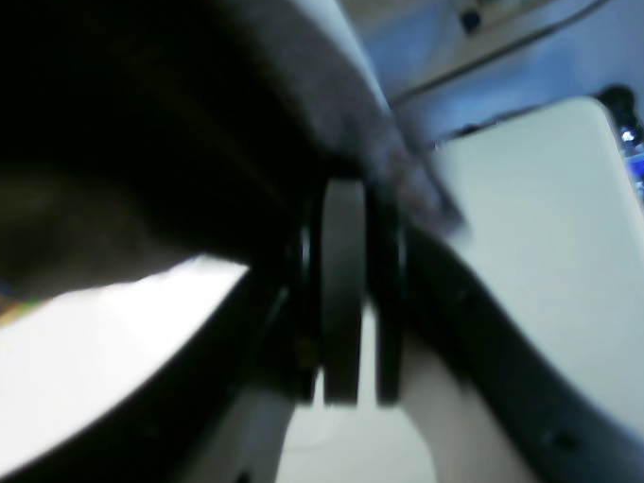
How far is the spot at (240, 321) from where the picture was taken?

about 79 millimeters

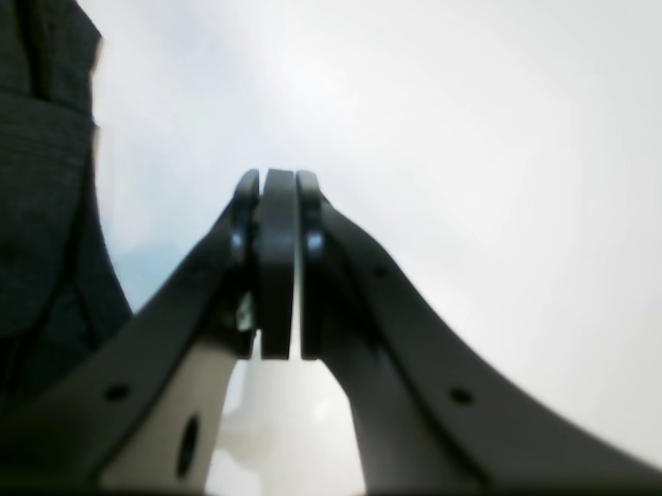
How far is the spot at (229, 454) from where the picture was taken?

about 201 millimeters

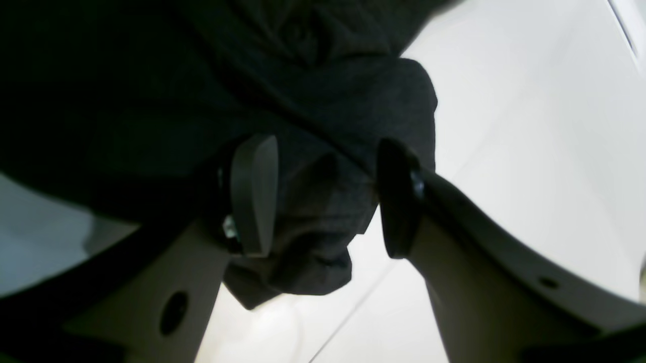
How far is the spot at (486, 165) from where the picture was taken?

about 234 millimeters

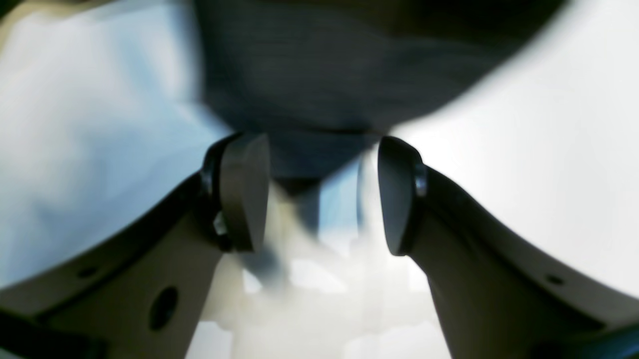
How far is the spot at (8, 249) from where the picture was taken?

about 128 millimeters

